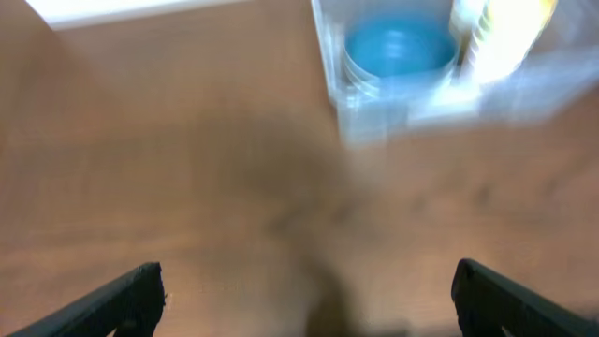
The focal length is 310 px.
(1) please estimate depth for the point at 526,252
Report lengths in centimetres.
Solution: 39.7 centimetres
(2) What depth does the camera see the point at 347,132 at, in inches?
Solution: 18.8 inches
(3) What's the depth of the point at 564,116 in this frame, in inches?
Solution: 18.8 inches
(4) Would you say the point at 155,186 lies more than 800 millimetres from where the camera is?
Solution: no
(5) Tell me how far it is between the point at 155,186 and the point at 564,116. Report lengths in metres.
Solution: 0.671 metres
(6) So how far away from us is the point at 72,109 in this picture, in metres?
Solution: 0.602 metres
